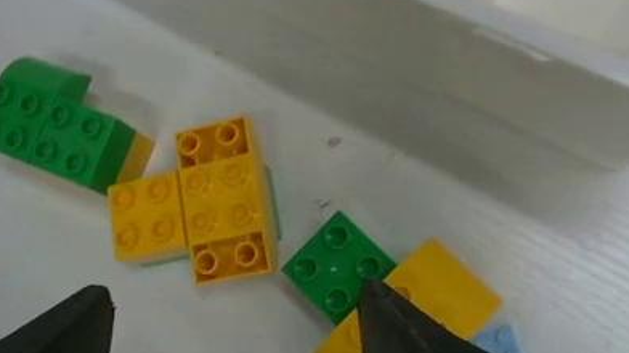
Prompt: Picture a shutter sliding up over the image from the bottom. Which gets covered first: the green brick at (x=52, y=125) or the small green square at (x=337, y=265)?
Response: The small green square

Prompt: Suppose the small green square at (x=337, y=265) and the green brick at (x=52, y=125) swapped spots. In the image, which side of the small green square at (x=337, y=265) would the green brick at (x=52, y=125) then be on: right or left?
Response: Right

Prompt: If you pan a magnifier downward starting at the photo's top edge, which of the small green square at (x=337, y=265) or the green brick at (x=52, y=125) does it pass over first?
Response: The green brick

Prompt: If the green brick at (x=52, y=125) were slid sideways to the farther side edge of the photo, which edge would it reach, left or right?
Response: Right

